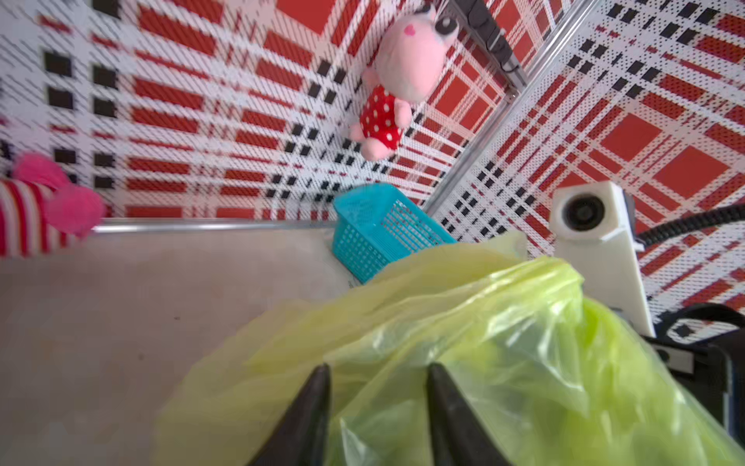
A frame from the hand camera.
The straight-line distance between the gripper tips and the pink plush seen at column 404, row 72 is 35.3 centimeters.
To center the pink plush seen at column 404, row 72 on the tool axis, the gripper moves 3.8 centimeters right and 10.7 centimeters up.
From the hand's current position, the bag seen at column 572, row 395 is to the right.
